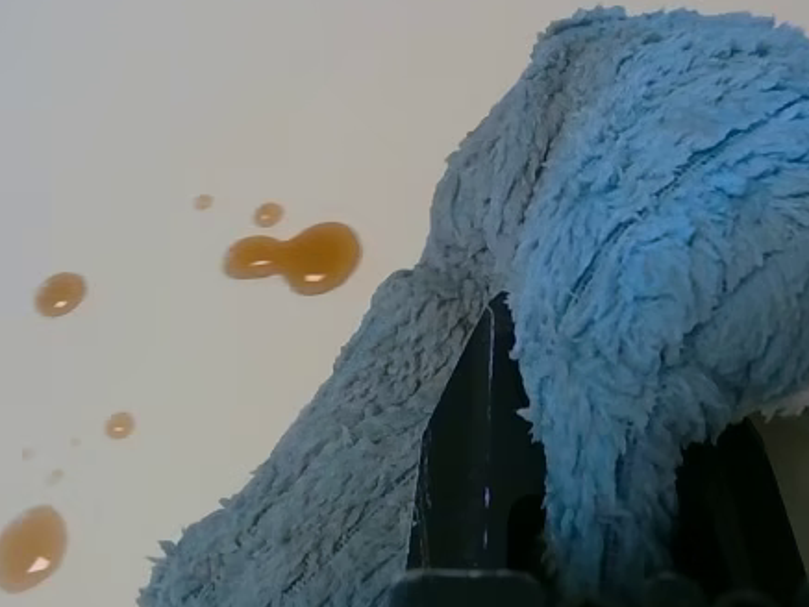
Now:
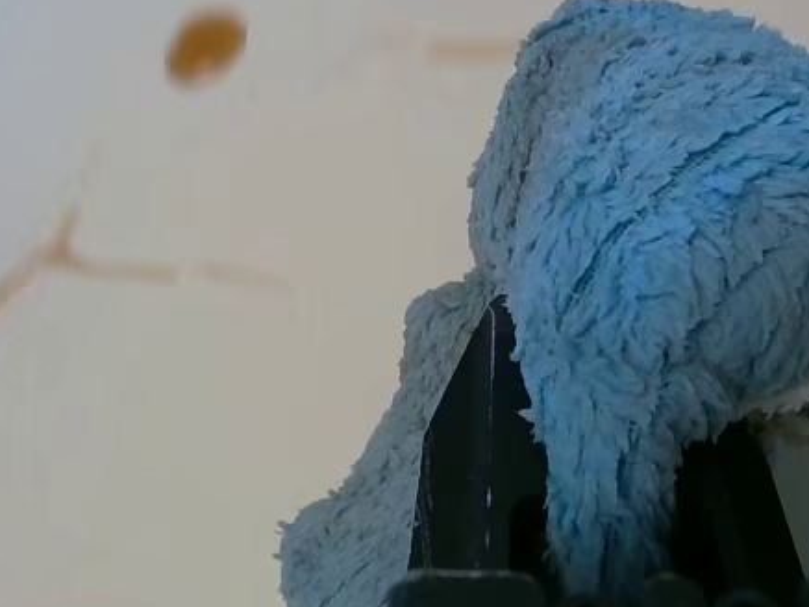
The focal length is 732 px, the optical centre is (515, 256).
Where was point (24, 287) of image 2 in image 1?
out of view
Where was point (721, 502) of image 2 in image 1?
on the gripper
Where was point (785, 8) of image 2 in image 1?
hidden
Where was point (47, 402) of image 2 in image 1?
out of view
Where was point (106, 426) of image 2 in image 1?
out of view
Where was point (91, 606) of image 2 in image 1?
out of view
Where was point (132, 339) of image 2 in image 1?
out of view
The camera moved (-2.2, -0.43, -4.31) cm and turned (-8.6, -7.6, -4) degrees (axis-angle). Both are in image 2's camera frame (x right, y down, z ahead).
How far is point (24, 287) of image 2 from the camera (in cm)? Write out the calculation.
Match in image 1: out of view, so can't triangulate
Estimated depth: about 22.9 cm
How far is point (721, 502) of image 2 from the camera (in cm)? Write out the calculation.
Match in image 1: it moves with the camera, so can't triangulate
Estimated depth: about 7.5 cm
